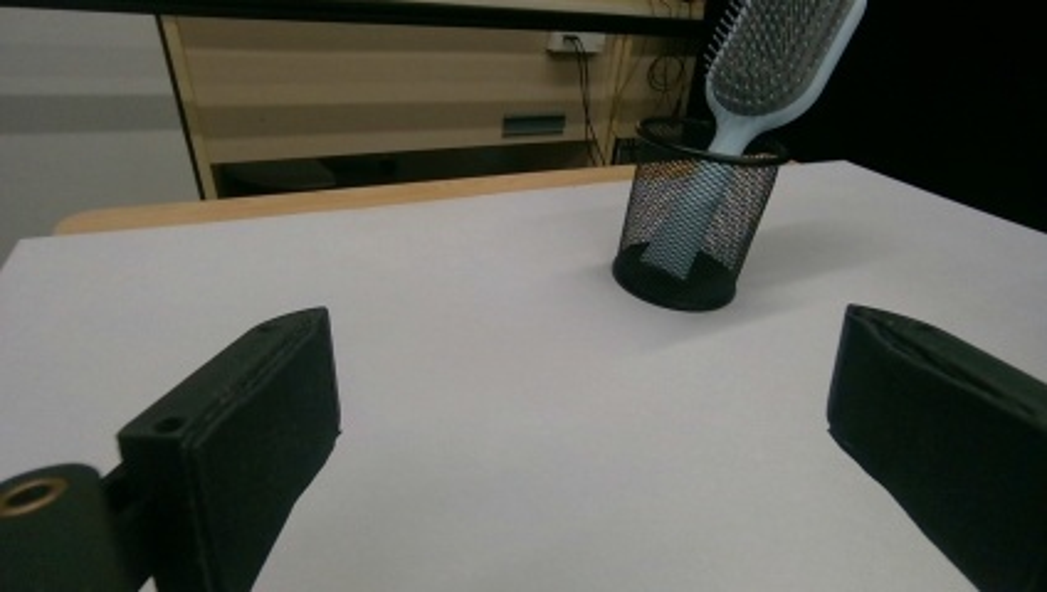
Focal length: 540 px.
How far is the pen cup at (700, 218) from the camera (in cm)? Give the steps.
True span: about 7.7 cm
Edge pixels: (631, 199), (755, 233)
Apparent span = sqrt((755 - 631)^2 + (233 - 199)^2) = 129 px
Distance from the camera = focal length * true span / apparent span = 540 * 7.7 / 129 = 32.2 cm
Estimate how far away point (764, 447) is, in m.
0.239
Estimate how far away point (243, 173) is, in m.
1.638
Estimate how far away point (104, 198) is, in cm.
116.7
